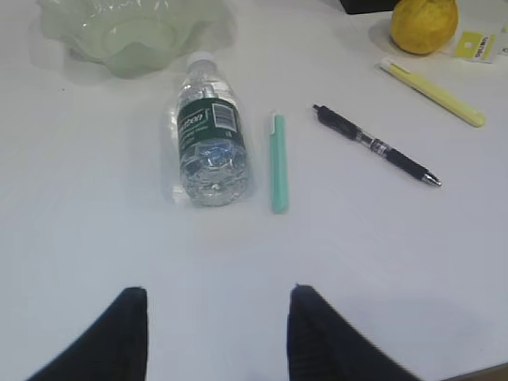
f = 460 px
**Question:** What distance separates the teal pen-shaped stick from the camera, in centimetres? Digits only.
**Answer:** 41.0

**Question:** Please say if the teal pen-shaped stick is on the left or right of the tool.
**Answer:** right

